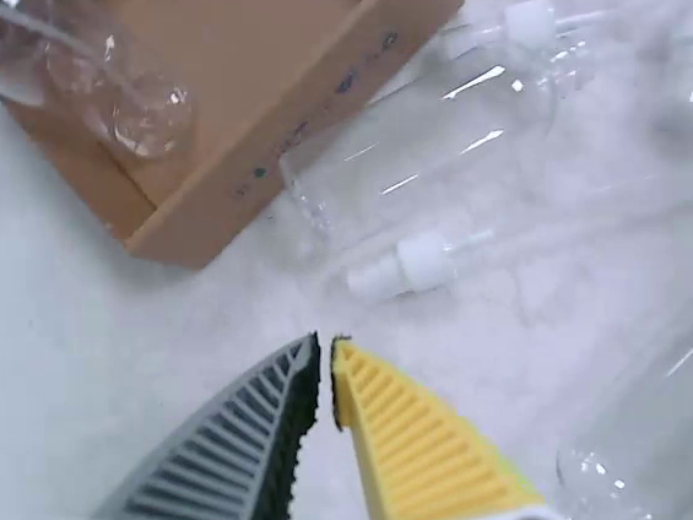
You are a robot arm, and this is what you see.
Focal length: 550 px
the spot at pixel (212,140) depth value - 258 millimetres
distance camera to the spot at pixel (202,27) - 266 millimetres
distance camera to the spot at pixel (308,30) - 252 millimetres
